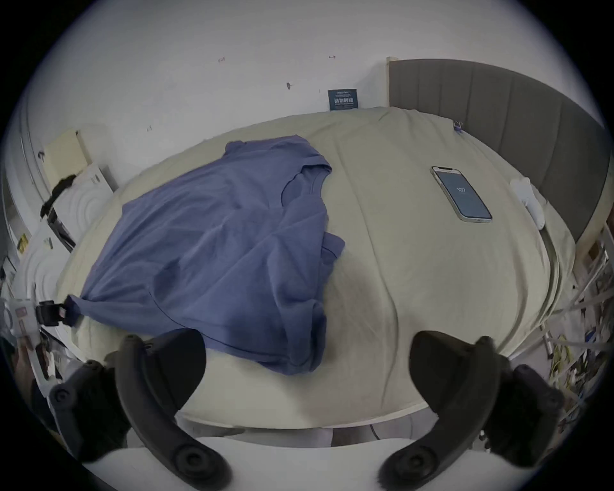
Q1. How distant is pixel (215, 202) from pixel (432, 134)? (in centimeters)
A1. 58.7 centimetres

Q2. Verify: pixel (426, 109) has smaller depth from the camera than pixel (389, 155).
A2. no

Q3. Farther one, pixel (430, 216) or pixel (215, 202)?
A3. pixel (215, 202)

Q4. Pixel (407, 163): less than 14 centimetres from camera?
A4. no

